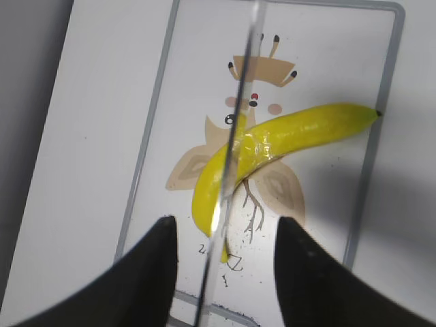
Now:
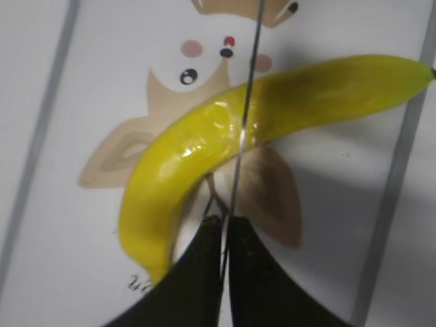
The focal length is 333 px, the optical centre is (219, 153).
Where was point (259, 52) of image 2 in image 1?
[273, 103]
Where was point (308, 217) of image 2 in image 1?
[309, 205]
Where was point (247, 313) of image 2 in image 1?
on the gripper
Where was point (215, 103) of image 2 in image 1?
[245, 135]
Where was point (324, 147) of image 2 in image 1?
[317, 159]
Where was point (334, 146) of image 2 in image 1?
[323, 159]
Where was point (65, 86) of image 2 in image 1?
[157, 129]
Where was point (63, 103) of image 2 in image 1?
[156, 139]
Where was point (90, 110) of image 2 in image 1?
[171, 142]
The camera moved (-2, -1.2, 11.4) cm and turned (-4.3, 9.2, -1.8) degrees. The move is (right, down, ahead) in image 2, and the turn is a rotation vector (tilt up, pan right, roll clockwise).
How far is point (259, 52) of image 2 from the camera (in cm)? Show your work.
Same point in image 1: (273, 103)
Lens distortion: small
Corrected for the turn = (273, 103) rotated by (4.3, -9.2, 1.8) degrees = (221, 79)
Parallax in x = 221 - 259 = -38 px
Pixels from centre = 221 - 219 = 2 px
Depth = (focal length * move right - pixels from centre * move ahead) / parallax = (333 * (-2) - 2 * 11.4) / (-38) = (-666 - 22.8) / (-38) = -688.8 / (-38) = 18.1 cm
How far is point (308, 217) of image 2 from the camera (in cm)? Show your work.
Same point in image 1: (309, 205)
Lens distortion: small
Corrected for the turn = (309, 205) rotated by (4.3, -9.2, 1.8) degrees = (252, 180)
Parallax in x = 252 - 308 = -56 px
Pixels from centre = 252 - 219 = 33 px
Depth = (focal length * move right - pixels from centre * move ahead) / parallax = (333 * (-2) - 33 * 11.4) / (-56) = (-666 - 376.2) / (-56) = -1042.2 / (-56) = 18.6 cm
